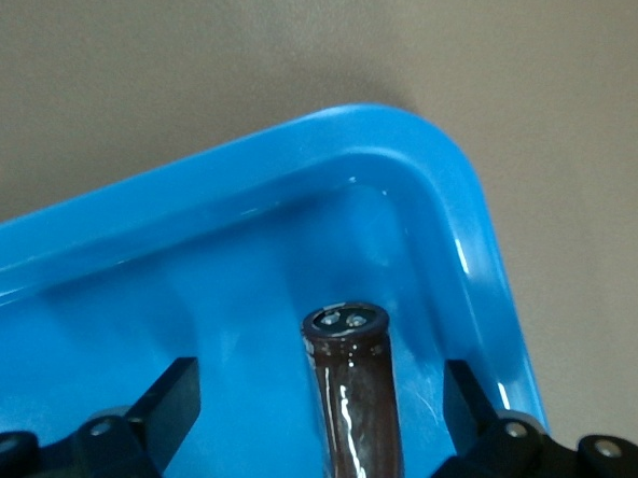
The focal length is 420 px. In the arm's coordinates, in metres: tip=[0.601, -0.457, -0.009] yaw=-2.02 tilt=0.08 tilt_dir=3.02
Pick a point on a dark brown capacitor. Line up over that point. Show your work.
Dark brown capacitor: pixel (354, 388)
Spot straight below the gripper: (322, 381)
Offset right in the image: about 0.012 m
Offset up in the image: about 0.015 m
Image right, in the arm's axes = (cos(yaw), sin(yaw)) = (cos(-2.02), sin(-2.02)) = (-0.434, -0.901)
Image up, in the arm's axes = (-sin(yaw), cos(yaw)) = (0.901, -0.434)
Move = offset right * image right + offset up * image up = 0.012 * (-0.434, -0.901) + 0.015 * (0.901, -0.434) = (0.008, -0.017) m
New position = tip + move = (0.601, -0.457) + (0.008, -0.017) = (0.609, -0.474) m
Distance to move = sqrt(0.008^2 + (-0.017)^2) = 0.019 m
Lined up already (within 0.02 m)? 0.019 < 0.02, so yes
